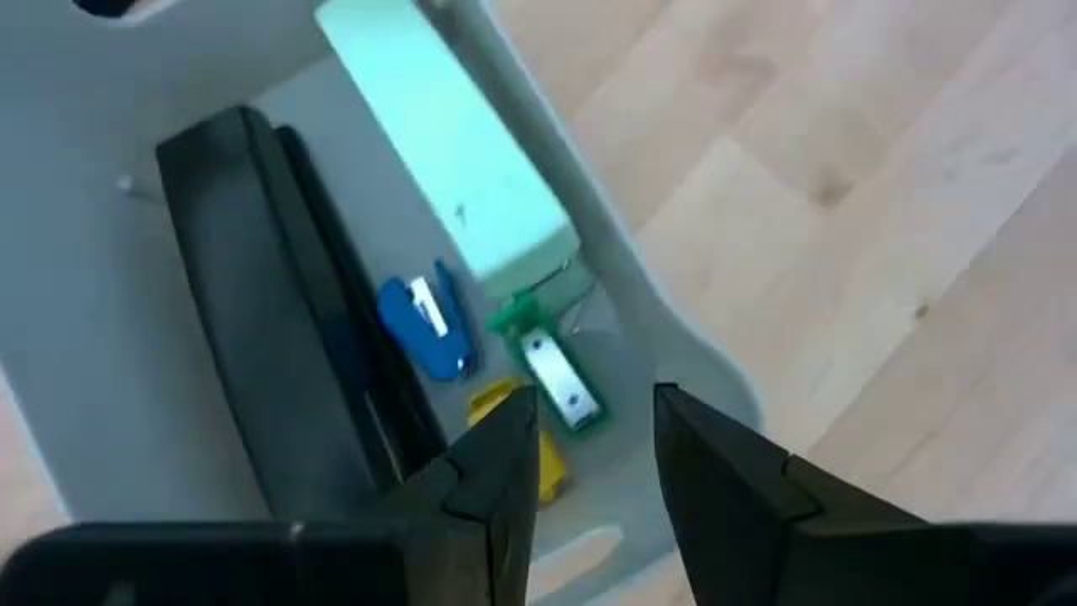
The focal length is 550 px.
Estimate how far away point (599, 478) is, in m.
0.177
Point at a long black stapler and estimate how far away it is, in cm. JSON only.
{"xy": [278, 337], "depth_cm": 13.8}
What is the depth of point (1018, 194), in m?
0.185
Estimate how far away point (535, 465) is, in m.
0.091
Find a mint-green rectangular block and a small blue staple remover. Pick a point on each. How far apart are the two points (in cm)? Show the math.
Mint-green rectangular block: at (446, 143), depth: about 13.5 cm
Small blue staple remover: at (424, 324), depth: about 17.5 cm
Difference in the image plane: about 4.8 cm
Depth difference = 17.5 - 13.5 = 4.0 cm
Straight-line distance = sqrt(difference in the image plane^2 + depth difference^2) = sqrt(4.8^2 + 4.0^2) = 6.2 cm
